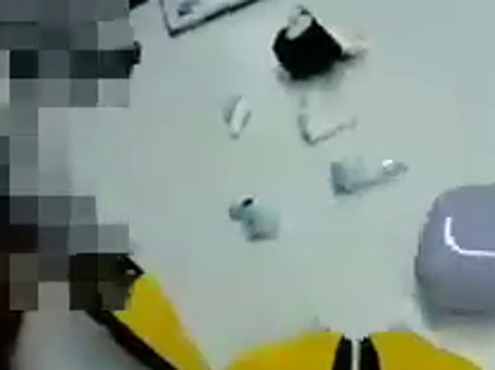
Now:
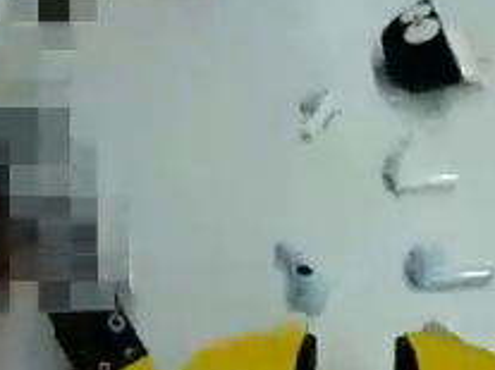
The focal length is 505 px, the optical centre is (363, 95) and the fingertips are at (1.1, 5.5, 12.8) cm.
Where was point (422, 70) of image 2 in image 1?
[310, 59]
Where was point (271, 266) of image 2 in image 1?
[228, 219]
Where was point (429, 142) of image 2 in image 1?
[329, 107]
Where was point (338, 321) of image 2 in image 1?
[292, 242]
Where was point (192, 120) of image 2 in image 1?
[143, 159]
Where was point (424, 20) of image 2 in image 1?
[299, 18]
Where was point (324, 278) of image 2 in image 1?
[269, 210]
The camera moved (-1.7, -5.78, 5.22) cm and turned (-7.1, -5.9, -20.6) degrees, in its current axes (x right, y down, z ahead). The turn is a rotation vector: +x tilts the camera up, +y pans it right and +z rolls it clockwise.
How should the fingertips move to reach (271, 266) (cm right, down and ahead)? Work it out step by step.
Match in image 1: (228, 219)
Lens distortion: noticeable, but triangulation still works here
Corrected for the turn = (228, 219) rotated by (7.1, 5.9, 20.6) degrees = (261, 110)
Shift in y = 110 - 266 = -156 px
Pixels from centre = 110 - 95 = 15 px
Depth = (focal length * move down - pixels from centre * move ahead) / shift = (505 * (-5.78) - 15 * 5.22) / (-156) = (-2918.9 - 78.3) / (-156) = -2997.2 / (-156) = 19.2 cm
Right of the camera: about -3.7 cm
Down from the camera: about 6.8 cm
Offset = (right, down, depth) - fingertips = (-3.7, 6.8, 19.2) - (1.1, 5.5, 12.8) = (-4.8, 1.3, 6.4) cm
Between the fingers? no
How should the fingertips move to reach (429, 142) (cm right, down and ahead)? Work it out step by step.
Match in image 1: (329, 107)
Lens distortion: small
Corrected for the turn = (329, 107) rotated by (7.1, 5.9, 20.6) degrees = (389, 42)
Shift in y = 42 - 142 = -100 px
Pixels from centre = 42 - 95 = -53 px
Depth = (focal length * move down - pixels from centre * move ahead) / shift = (505 * (-5.78) - (-53) * 5.22) / (-100) = (-2918.9 - (-276.66)) / (-100) = -2642.24 / (-100) = 26.4 cm
Right of the camera = (x - centre x) * depth / focal length = (429 - 363) * 26.4 / 505 = 3.5 cm
Down from the camera = (y - centre y) * depth / focal length = (142 - 95) * 26.4 / 505 = 2.5 cm
Offset = (right, down, depth) - fingertips = (3.5, 2.5, 26.4) - (1.1, 5.5, 12.8) = (2.4, -3.0, 13.6) cm
Between the fingers? no
